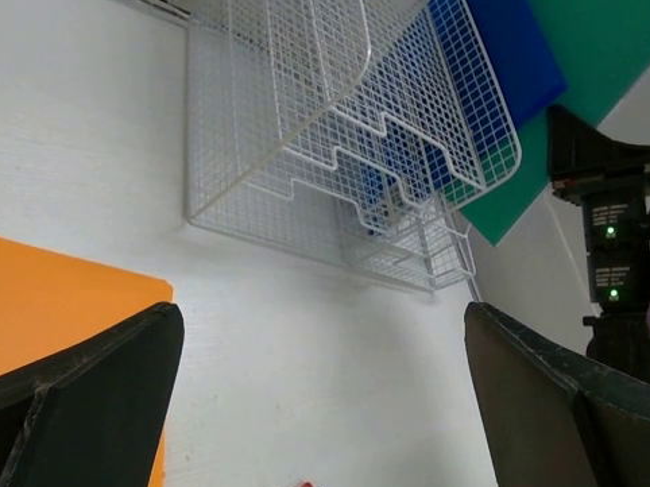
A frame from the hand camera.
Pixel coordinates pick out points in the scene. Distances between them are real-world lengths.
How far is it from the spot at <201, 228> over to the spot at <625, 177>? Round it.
41 centimeters.
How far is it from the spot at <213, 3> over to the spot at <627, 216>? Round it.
52 centimeters.
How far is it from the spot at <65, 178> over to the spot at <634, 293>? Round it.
51 centimeters.
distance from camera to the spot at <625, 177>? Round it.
47 centimeters.
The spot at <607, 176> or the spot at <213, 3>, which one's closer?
The spot at <607, 176>.
